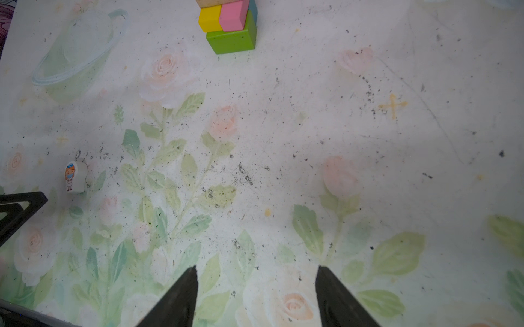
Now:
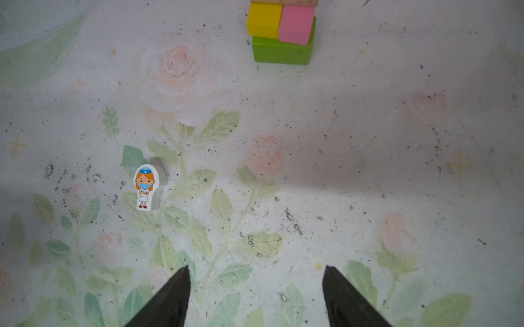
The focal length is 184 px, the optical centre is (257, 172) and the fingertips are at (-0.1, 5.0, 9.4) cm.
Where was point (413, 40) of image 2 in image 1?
[338, 13]
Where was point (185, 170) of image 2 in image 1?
[165, 142]
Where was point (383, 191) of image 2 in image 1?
[322, 138]
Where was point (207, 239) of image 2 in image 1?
[177, 195]
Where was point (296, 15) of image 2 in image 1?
[230, 9]
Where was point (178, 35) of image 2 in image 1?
[166, 48]
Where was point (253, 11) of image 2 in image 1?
[202, 13]
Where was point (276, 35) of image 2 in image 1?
[220, 27]
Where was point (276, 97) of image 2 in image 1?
[231, 76]
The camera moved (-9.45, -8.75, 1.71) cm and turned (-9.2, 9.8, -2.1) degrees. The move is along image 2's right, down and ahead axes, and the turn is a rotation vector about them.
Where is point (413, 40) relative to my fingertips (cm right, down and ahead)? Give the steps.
Same point in image 1: (338, 13)
Lens distortion: small
Corrected for the turn = (338, 13) rotated by (9.2, -9.8, 2.1) degrees = (319, -30)
Disparity in x = 319 − 413 = -94 px
Pixels from centre = 319 − 257 = 62 px
Depth = (focal length × move right − pixels from centre × move ahead) ÷ disparity = (184 × (-9.45) − 62 × 1.71) ÷ (-94) = (-1738.8 − 106.02) ÷ (-94) = -1844.82 ÷ (-94) = 19.6 cm
Right of the camera ≈ 16.7 cm
Down from the camera ≈ -13.2 cm
From the fingertips = (right, down, depth) − fingertips = (16.7, -13.2, 19.6) − (-0.1, 5.0, 9.4) = (16.8, -18.2, 10.2) cm
If I closed now, would that point be between the fingertips? no
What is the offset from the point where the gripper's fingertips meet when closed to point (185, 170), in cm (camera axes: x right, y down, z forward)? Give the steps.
Same point in image 1: (165, 142)
Lens distortion: small
Corrected for the turn = (165, 142) rotated by (9.2, -9.8, 2.1) degrees = (118, 101)
Disparity in y = 101 − 170 = -69 px
Pixels from centre = 101 − 172 = -71 px
Depth = (focal length × move down − pixels from centre × move ahead) ÷ disparity = (184 × (-8.75) − (-71) × 1.71) ÷ (-69) = (-1610 − (-121.41)) ÷ (-69) = -1488.59 ÷ (-69) = 21.6 cm
Right of the camera = (x − centre x) × depth ÷ focal length = (185 − 257) × 21.6 ÷ 184 = -8.5 cm
Down from the camera = (y − centre y) × depth ÷ focal length = (170 − 172) × 21.6 ÷ 184 = -0.2 cm
From the fingertips = (right, down, depth) − fingertips = (-8.5, -0.2, 21.6) − (-0.1, 5.0, 9.4) = (-8.4, -5.2, 12.2) cm
If I closed now, would that point be between the fingertips? no
